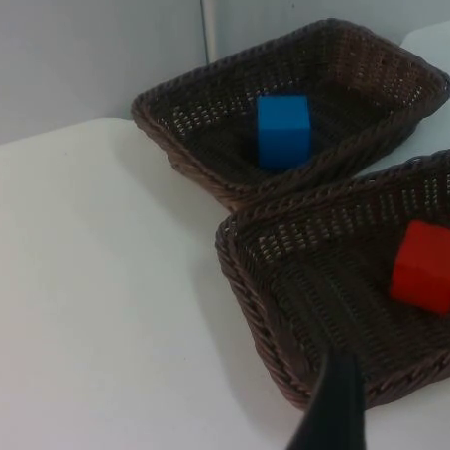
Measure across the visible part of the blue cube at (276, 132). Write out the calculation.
Actual size ≈ 4.9 cm
Edge pixels: (258, 132), (310, 132)
Apparent size = 310 - 258 = 52 px
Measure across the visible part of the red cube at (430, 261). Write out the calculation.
Actual size ≈ 6.7 cm
Edge pixels: (416, 305), (442, 227)
Apparent size = √((442 - 416)² + (305 - 227)²) = 82 px
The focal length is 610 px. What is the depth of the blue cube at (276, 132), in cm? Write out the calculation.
Depth = focal length · actual size / apparent size = 610 · 4.9 / 52 = 57.5 cm
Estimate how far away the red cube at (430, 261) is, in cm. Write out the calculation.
Depth = focal length · actual size / apparent size = 610 · 6.7 / 82 = 49.8 cm
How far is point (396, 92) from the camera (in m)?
0.670
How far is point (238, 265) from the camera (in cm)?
45.8
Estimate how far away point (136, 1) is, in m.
0.616
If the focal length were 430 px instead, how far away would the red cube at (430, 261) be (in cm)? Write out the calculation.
Depth = focal length · actual size / apparent size = 430 · 6.7 / 82 = 35.1 cm
